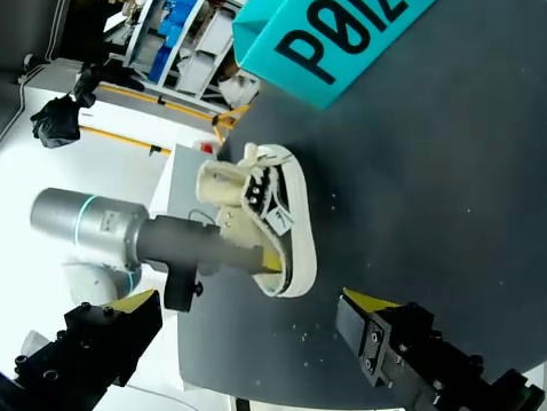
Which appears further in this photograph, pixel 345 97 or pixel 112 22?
pixel 112 22

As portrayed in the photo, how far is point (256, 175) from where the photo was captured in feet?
1.072

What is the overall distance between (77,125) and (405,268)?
1748 millimetres

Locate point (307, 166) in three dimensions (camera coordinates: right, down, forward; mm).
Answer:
(53, -61, 374)

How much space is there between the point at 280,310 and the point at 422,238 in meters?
0.231

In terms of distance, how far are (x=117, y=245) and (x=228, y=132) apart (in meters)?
2.297

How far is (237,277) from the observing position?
0.468 metres

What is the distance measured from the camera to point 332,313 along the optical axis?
0.266m

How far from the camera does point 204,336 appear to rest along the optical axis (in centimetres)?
53.7

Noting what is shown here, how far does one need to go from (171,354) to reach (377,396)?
151.8cm

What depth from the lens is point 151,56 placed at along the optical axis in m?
2.312

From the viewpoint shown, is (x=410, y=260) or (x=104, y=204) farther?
(x=104, y=204)

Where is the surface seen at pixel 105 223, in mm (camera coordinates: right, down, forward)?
(-199, 22, 238)

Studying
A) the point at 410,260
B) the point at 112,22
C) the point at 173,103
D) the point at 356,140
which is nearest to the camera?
the point at 410,260

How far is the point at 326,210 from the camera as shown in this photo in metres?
0.321

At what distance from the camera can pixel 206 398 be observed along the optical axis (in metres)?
1.249

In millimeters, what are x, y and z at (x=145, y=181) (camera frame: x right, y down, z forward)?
(-1034, -201, 1769)

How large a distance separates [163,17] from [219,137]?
1387 millimetres

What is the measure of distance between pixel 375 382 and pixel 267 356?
0.325m

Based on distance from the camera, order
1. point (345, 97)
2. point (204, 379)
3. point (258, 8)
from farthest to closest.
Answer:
point (204, 379)
point (258, 8)
point (345, 97)

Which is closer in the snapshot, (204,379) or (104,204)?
(104,204)

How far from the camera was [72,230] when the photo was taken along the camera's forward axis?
0.225 metres

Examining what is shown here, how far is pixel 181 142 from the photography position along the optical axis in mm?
2257
